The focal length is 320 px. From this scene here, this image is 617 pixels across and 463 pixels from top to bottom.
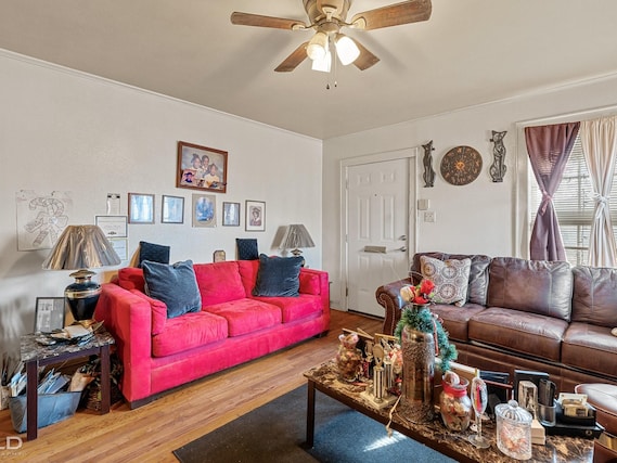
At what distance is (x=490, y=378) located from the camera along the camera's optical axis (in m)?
1.50

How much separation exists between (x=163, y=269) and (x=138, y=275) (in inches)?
10.9

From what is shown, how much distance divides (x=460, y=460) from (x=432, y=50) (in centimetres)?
240

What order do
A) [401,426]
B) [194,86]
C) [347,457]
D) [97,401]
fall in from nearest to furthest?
[401,426] → [347,457] → [97,401] → [194,86]

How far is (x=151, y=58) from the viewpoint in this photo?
2.31 m

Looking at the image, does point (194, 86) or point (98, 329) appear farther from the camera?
point (194, 86)

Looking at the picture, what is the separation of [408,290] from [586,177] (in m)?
2.53

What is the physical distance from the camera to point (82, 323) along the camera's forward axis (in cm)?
214

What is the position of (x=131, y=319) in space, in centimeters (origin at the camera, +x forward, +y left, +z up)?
(202, 116, -57)

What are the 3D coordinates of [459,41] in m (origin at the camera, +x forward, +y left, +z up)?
(2.17, -1.01, 1.28)

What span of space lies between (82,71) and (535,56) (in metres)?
3.49

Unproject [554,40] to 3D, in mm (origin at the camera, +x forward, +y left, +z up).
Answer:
(2189, -1637, 1274)

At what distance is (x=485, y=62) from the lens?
2.47 metres

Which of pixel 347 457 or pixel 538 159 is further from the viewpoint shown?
pixel 538 159

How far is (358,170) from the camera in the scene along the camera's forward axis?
434 cm

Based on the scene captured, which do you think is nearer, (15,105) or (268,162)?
(15,105)

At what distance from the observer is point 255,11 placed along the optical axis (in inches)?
72.4

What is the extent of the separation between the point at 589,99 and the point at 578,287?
1621mm

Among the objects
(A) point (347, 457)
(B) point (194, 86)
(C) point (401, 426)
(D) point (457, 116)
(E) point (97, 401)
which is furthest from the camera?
(D) point (457, 116)

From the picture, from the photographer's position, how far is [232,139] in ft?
11.9

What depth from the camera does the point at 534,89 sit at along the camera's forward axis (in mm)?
2979

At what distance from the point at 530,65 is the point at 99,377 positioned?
3.89 meters

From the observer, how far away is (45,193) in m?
2.36
